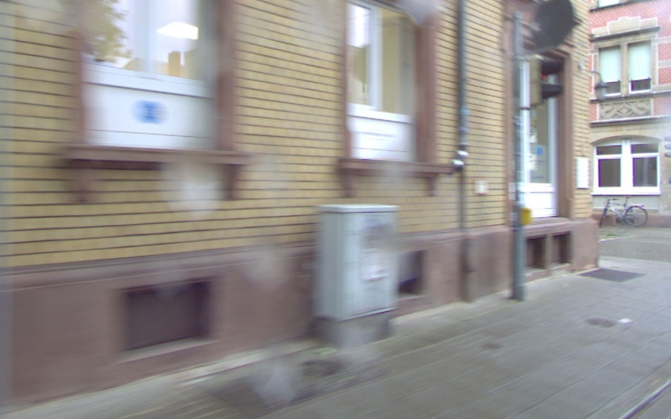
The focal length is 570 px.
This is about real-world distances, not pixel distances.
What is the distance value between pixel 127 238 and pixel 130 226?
89 millimetres

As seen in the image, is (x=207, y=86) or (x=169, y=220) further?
(x=207, y=86)

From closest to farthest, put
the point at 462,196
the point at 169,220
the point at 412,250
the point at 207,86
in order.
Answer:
the point at 169,220
the point at 207,86
the point at 412,250
the point at 462,196

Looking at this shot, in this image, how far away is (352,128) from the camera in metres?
6.14

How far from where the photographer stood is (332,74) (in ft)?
25.7

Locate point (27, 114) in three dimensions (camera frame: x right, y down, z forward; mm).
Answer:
(-1973, -587, 3398)

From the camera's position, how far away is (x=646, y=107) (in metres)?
22.3

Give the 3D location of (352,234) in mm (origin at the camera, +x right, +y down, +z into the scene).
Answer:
(142, 210, 5083)

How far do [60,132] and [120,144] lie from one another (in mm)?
400

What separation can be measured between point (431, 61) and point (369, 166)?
5.72 feet

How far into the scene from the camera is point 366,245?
17.1ft

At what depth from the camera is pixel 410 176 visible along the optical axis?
21.3 feet

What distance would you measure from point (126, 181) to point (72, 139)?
1.71 feet

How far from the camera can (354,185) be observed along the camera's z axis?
576 centimetres

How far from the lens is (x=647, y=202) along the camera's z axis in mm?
21864

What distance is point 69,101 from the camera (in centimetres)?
361

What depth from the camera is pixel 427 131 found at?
6.84m

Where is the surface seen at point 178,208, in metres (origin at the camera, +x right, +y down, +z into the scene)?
(-1.21, 0.00, 4.27)

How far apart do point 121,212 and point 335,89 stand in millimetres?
4501

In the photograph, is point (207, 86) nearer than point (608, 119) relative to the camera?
Yes

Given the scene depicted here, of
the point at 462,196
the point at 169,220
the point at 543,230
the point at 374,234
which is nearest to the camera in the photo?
the point at 169,220

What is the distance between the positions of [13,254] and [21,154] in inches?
24.5

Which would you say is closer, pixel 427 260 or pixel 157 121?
pixel 157 121
